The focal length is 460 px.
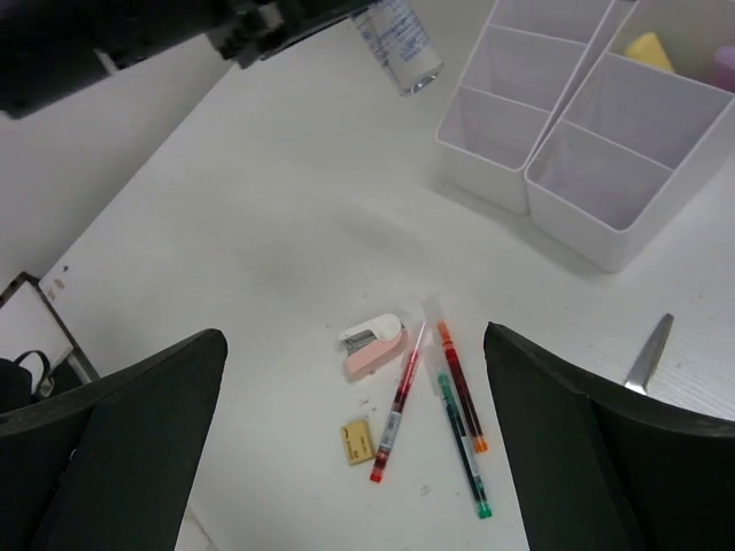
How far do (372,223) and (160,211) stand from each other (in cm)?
33.6

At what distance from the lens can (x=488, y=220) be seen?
1.444 ft

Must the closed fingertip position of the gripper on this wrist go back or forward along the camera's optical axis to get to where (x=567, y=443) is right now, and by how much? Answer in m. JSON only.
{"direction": "back", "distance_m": 0.063}

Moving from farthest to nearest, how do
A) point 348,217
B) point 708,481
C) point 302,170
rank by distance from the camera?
point 302,170
point 348,217
point 708,481

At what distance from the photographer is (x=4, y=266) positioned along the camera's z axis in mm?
670

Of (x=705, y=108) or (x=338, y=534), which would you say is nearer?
(x=705, y=108)

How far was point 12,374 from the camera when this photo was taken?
1.408 ft

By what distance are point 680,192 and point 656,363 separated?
5.09 inches

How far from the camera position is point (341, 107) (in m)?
0.591

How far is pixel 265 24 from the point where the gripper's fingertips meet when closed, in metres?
0.155

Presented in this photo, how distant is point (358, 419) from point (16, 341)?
21.13 inches

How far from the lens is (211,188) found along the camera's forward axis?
2.026 ft

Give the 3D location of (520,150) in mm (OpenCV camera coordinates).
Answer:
(139, -118, 416)

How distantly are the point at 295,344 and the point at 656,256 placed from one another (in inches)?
13.14

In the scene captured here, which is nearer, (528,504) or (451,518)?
(528,504)

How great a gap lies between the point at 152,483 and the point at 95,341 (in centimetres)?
56.1

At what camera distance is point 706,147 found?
305 millimetres

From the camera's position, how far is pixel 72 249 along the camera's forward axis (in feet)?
2.232

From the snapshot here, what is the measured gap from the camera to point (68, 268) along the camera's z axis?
26.17 inches

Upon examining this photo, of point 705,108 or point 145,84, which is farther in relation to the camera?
point 145,84

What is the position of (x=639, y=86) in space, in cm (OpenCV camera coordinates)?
(19.9, -14.2, 33.1)

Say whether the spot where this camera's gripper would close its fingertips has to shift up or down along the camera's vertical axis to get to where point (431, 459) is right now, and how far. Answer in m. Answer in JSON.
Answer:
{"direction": "down", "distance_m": 0.127}

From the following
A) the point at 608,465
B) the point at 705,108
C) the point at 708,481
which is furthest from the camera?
the point at 705,108

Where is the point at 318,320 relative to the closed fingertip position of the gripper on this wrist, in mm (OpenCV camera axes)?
(-47, 23, 313)

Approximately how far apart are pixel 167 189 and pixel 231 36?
1.582ft

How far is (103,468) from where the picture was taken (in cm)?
8.3

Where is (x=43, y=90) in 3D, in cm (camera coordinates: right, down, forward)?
(-13.6, -7.9, 18.7)
